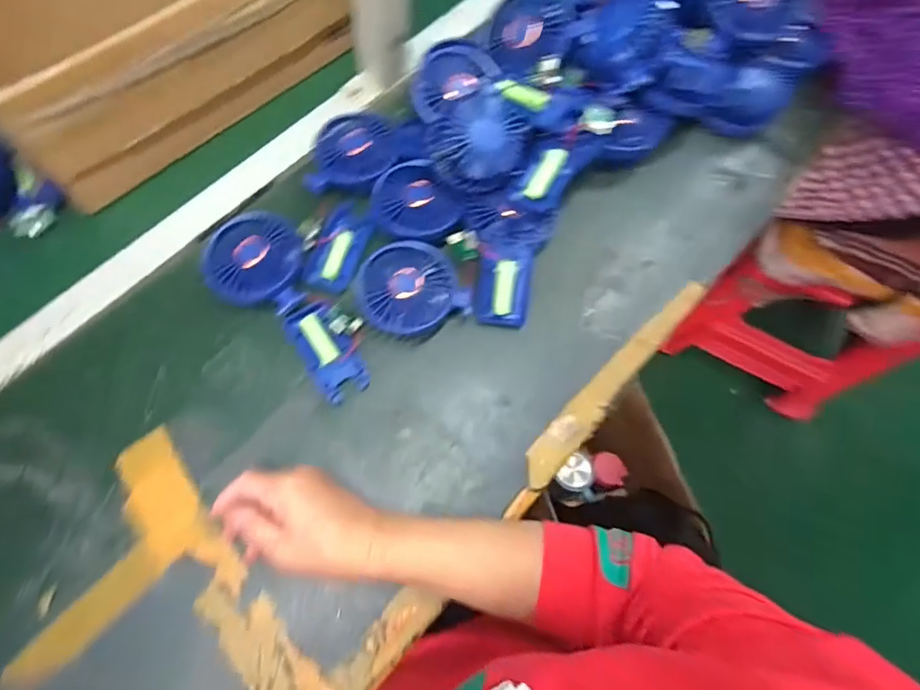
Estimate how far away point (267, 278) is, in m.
0.450
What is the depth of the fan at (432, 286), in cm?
47.2
